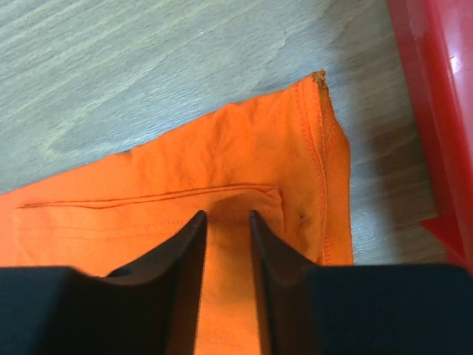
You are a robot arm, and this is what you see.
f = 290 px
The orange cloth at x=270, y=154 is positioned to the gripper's right.
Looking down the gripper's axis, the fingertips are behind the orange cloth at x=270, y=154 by 0.8 inches.
